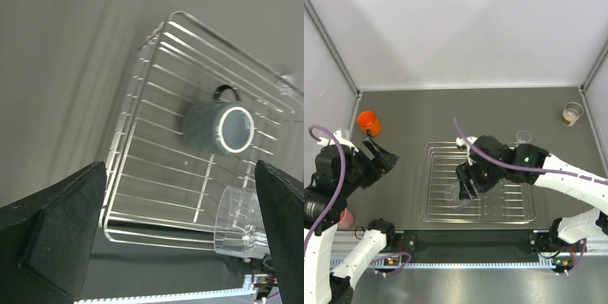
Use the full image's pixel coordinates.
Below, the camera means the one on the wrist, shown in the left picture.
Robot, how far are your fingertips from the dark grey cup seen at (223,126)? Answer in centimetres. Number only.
28.4
